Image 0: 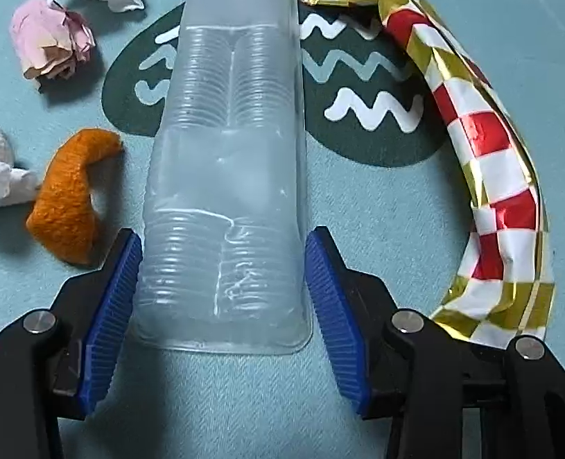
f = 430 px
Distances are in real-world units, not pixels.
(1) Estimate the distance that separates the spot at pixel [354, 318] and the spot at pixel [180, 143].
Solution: Around 0.074 metres, point to point.
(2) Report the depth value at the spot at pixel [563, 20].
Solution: I'd estimate 0.207 metres.
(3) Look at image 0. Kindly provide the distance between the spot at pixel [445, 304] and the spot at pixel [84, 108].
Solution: It's about 0.144 metres.
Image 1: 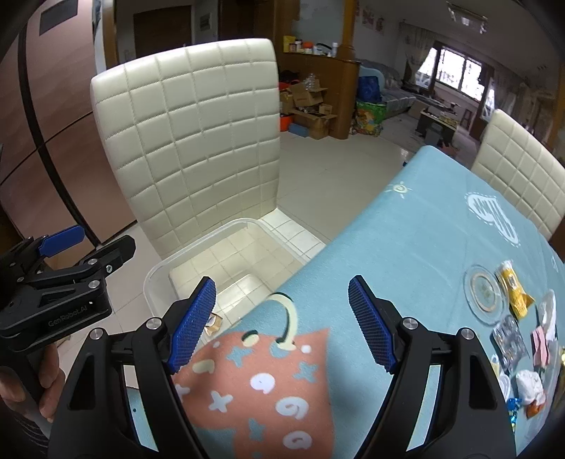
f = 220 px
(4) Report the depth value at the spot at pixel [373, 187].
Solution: About 1.554 metres.
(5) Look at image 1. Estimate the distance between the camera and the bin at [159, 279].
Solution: About 0.355 metres.
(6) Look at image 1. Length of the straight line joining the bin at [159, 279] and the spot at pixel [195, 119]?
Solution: Close to 0.312 metres.
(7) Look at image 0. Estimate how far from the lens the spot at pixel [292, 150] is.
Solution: Roughly 0.129 metres.
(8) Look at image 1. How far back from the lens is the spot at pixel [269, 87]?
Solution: It's 0.406 metres away.
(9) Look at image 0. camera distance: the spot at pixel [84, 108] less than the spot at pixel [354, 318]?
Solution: No
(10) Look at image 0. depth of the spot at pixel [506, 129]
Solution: 0.105 metres.
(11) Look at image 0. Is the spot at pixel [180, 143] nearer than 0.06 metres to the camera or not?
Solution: No
